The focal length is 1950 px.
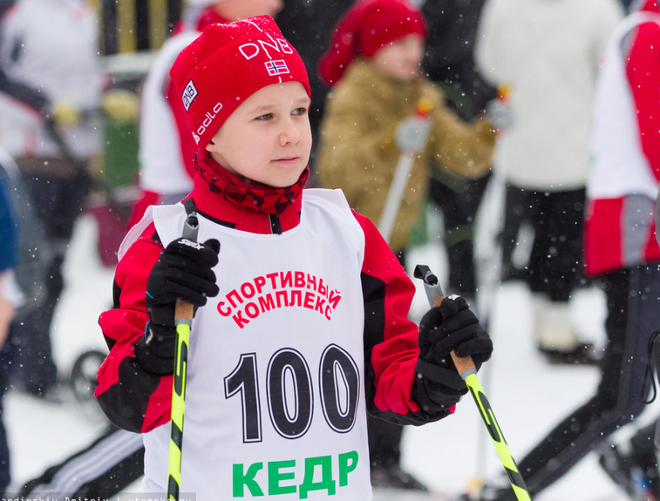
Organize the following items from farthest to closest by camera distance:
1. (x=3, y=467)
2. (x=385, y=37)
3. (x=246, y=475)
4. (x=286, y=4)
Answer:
(x=286, y=4) > (x=385, y=37) > (x=3, y=467) > (x=246, y=475)

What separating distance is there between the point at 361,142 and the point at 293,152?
13.1 ft

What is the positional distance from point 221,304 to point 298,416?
0.90 ft

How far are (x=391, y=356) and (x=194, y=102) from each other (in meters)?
0.68

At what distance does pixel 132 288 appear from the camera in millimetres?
3841

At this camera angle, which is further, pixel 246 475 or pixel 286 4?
pixel 286 4

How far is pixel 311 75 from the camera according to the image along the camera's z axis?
36.3 ft

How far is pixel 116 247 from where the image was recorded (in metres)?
15.4

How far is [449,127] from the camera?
868 cm

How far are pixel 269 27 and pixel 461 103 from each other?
812cm

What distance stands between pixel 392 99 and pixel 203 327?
180 inches

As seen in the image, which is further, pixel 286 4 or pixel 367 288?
pixel 286 4

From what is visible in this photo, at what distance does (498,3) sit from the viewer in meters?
10.4

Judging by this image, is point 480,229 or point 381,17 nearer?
point 381,17

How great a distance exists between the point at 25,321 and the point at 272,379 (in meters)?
5.29

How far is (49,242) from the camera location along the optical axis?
1006 cm

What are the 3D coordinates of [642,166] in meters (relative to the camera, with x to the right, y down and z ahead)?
(1.06, -0.28, 6.64)

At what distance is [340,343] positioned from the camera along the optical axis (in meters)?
3.98

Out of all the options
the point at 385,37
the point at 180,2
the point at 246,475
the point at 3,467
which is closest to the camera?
the point at 246,475

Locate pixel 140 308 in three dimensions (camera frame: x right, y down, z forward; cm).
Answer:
(-37, 11, 380)

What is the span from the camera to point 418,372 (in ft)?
12.6

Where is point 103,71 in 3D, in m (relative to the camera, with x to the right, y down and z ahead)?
(-1.63, -1.30, 14.06)

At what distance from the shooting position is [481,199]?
432 inches
